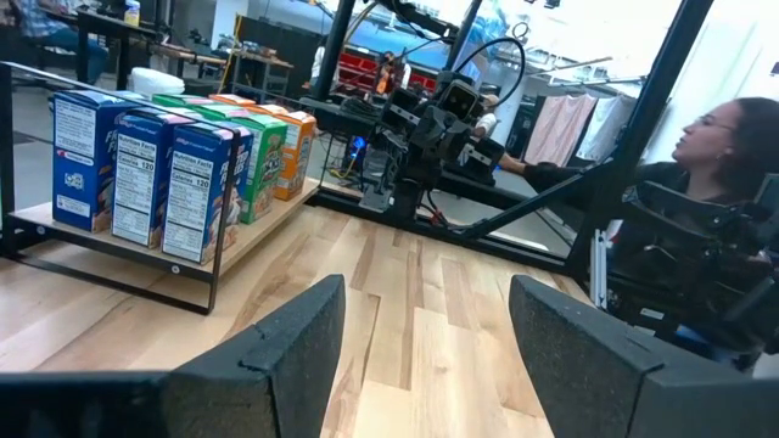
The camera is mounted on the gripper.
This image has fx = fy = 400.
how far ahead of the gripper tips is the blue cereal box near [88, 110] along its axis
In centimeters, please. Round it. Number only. 24
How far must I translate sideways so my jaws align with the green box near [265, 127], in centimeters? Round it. 16 to the left
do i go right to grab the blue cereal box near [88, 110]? No.
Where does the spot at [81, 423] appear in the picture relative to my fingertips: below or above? Below.
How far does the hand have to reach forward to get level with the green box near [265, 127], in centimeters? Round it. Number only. 36
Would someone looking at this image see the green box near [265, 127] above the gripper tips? Yes.
